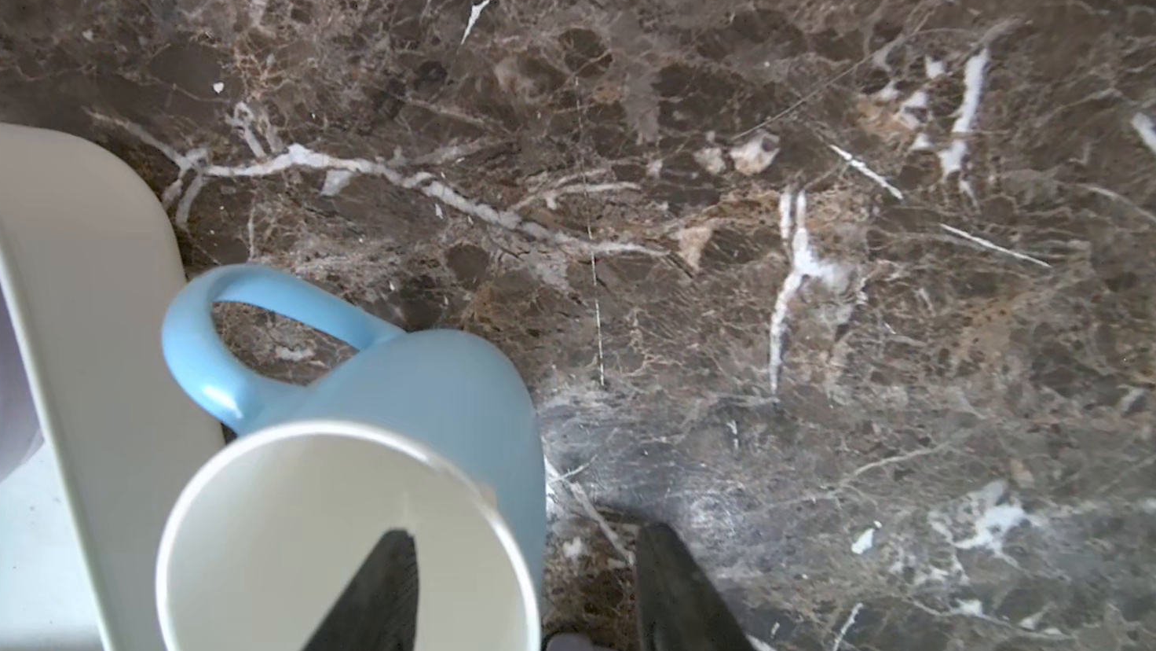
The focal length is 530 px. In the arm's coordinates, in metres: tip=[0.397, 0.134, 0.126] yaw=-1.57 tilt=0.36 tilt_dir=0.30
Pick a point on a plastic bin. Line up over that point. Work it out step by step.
Plastic bin: at (85, 277)
Where the gripper would land: (526, 525)
Error right in the picture ≈ -0.134 m
Error up in the picture ≈ 0.036 m
Picture right, in the arm's axes = (cos(yaw), sin(yaw)) = (cos(-1.57), sin(-1.57)) = (0.001, -1.000)
Picture up, in the arm's axes = (-sin(yaw), cos(yaw)) = (1.000, 0.001)
Move = error right × picture right + error up × picture up = -0.134 × (0.001, -1.000) + 0.036 × (1.000, 0.001) = (0.036, 0.134) m
New position = tip + move = (0.397, 0.134) + (0.036, 0.134) = (0.433, 0.268) m
Length of the move = √(0.036² + 0.134²) = 0.139 m
Lined up before the move (within 0.02 m)? 0.139 ≥ 0.02, so no
